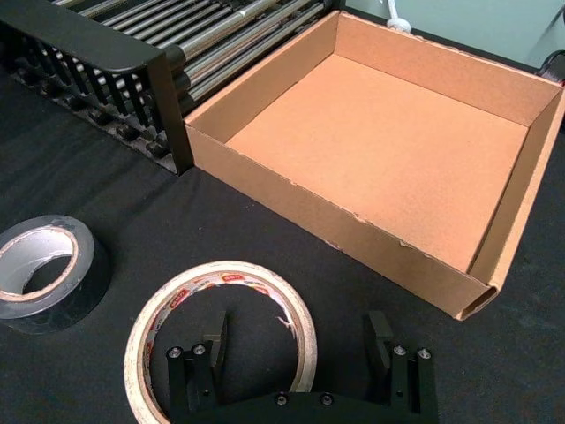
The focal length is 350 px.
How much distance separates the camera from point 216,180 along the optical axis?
0.243 m

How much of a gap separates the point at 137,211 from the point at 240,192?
0.068 metres

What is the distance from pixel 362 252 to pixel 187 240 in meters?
0.105

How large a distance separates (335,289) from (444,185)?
4.56 inches

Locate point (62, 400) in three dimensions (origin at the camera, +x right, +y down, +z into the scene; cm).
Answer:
(-10.4, 8.6, 16.1)

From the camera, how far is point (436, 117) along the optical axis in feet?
0.946

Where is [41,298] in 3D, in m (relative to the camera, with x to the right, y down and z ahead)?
(-0.117, 0.039, 0.165)

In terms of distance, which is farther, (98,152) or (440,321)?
(98,152)

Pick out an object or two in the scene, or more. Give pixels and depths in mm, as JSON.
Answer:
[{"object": "white tape", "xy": [225, 331], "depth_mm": 173}, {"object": "black box", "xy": [107, 62], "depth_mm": 173}, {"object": "silver tape", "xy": [44, 275], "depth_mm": 199}]

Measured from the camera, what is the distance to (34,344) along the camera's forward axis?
0.176 metres

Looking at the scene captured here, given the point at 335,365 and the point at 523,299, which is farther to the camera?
the point at 523,299

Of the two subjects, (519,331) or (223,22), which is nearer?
(519,331)

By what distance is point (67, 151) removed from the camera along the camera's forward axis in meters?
0.259

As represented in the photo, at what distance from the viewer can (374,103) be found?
0.977ft

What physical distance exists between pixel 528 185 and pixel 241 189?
0.170 meters

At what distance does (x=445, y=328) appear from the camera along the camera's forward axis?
0.184 meters

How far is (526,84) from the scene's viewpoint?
0.869ft

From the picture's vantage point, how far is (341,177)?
24.6cm
